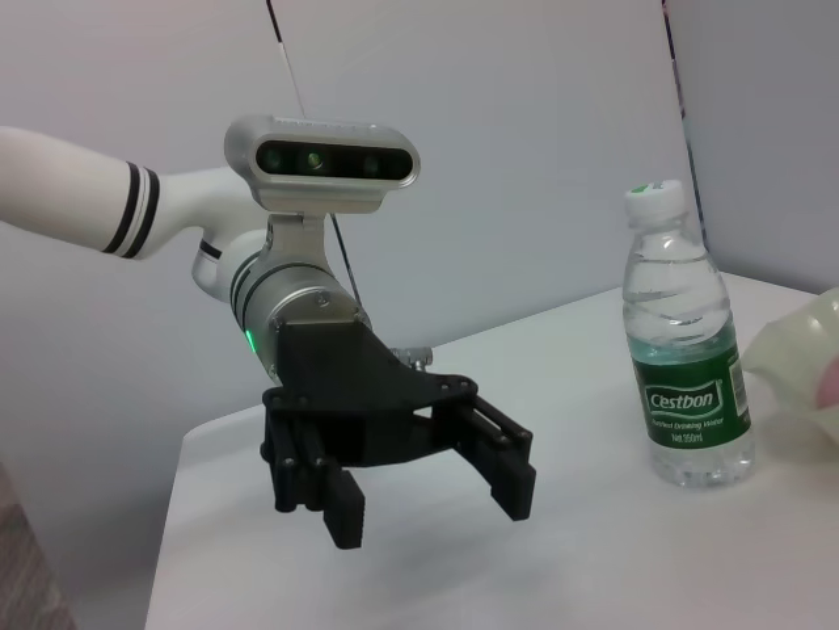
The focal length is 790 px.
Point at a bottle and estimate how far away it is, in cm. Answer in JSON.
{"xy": [677, 307], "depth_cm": 44.1}
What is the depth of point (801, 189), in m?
0.718
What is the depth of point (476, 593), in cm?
43.0
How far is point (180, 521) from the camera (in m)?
0.618
